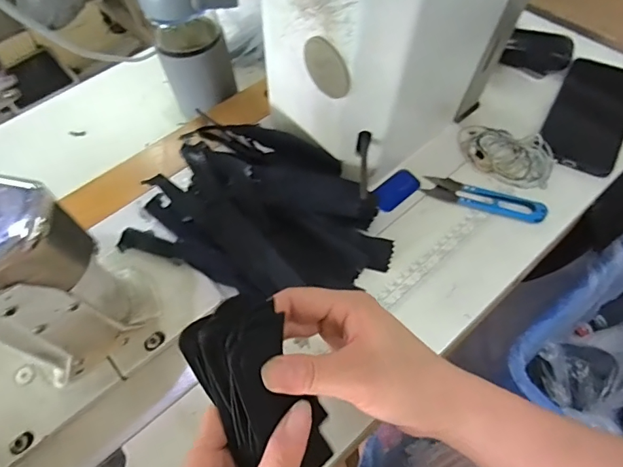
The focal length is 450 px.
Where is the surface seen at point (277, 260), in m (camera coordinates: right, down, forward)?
(-0.029, 0.023, 0.393)

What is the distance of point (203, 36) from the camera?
0.477 metres

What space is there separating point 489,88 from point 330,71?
0.925 feet

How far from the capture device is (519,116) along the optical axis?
1.606 feet

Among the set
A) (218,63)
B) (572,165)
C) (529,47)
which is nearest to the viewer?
(572,165)

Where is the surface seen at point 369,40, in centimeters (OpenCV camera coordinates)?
(3.8, -12.5, 29.3)

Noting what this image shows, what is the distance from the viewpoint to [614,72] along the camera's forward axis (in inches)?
20.27

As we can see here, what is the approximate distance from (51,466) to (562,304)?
55.7 cm

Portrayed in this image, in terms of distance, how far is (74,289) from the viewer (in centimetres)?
27.8

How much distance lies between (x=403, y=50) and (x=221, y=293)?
24.1cm

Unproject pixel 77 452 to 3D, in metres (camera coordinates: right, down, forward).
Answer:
(-0.175, 0.164, 0.345)

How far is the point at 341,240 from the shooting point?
1.315ft

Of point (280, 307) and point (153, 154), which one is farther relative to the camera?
point (153, 154)

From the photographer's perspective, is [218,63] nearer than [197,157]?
No

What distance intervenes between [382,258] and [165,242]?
0.625 ft

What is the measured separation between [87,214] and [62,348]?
0.206 metres

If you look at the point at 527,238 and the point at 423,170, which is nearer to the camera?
the point at 527,238

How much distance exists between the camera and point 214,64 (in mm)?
487

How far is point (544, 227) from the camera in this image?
412mm

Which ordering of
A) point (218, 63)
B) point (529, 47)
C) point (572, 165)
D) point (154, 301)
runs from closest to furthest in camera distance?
point (154, 301) < point (572, 165) < point (218, 63) < point (529, 47)

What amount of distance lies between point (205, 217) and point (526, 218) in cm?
29.3

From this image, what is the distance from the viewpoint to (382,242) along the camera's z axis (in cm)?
40.5

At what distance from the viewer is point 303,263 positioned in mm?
394
